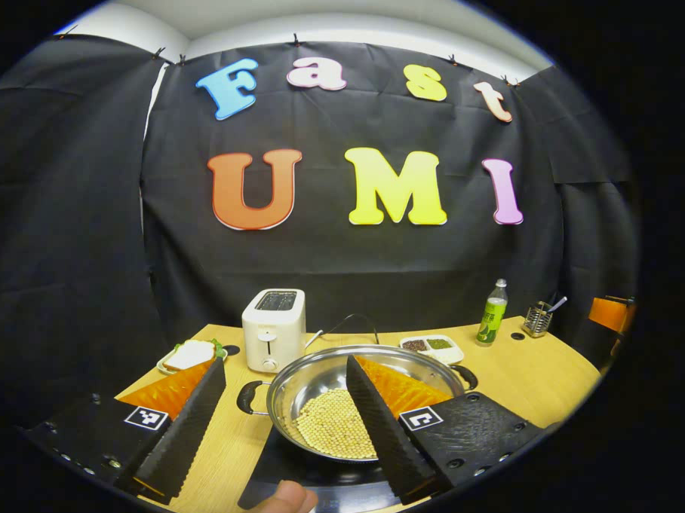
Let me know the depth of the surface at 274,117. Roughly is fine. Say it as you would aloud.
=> Twenty-seven inches
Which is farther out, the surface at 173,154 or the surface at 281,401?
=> The surface at 173,154
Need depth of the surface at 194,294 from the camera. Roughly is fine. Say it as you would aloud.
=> Twenty-eight inches
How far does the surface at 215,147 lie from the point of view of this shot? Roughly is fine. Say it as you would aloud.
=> Twenty-six inches
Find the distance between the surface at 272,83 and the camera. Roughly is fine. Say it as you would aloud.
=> Twenty-six inches
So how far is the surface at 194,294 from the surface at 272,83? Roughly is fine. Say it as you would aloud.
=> Thirty-eight inches
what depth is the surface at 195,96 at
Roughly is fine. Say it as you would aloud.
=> Twenty-four inches
